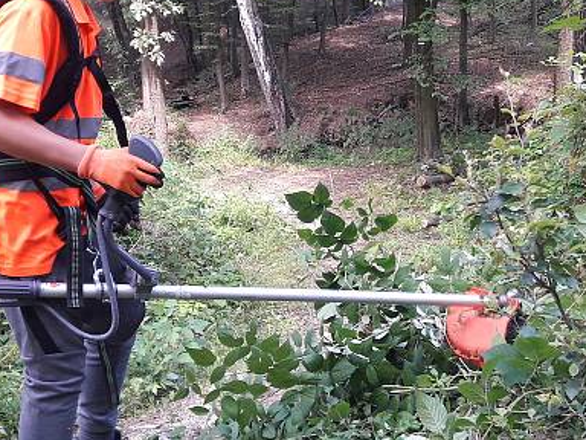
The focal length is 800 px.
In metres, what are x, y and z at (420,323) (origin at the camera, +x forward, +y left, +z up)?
(3.47, -0.56, -0.45)

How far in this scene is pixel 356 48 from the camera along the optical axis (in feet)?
73.4

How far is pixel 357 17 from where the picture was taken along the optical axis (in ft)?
83.3

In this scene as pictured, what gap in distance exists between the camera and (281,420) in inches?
135

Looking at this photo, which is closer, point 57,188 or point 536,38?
point 57,188

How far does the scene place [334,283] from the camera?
3.62 meters

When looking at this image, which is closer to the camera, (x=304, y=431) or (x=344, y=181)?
(x=304, y=431)

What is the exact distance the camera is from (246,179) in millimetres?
15317

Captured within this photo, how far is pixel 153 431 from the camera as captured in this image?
4266 millimetres

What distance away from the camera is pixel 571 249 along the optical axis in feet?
7.85

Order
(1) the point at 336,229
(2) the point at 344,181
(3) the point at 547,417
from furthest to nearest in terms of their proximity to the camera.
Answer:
(2) the point at 344,181 → (1) the point at 336,229 → (3) the point at 547,417

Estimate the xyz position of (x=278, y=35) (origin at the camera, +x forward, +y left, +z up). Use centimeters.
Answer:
(2260, 37, 514)

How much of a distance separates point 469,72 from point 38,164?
46.7 ft

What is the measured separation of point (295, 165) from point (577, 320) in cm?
1447

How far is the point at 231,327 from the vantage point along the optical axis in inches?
256

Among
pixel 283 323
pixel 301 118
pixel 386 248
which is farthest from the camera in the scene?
pixel 301 118

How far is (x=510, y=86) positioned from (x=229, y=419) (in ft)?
30.3

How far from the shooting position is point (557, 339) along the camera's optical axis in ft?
6.61

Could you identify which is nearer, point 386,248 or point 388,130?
point 386,248

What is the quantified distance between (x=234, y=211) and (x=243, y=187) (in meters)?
3.27

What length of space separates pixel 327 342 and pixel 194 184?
1007cm

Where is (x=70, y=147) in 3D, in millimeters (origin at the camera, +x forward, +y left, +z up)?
(2959, 787, 258)

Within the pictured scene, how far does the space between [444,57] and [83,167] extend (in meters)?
14.6
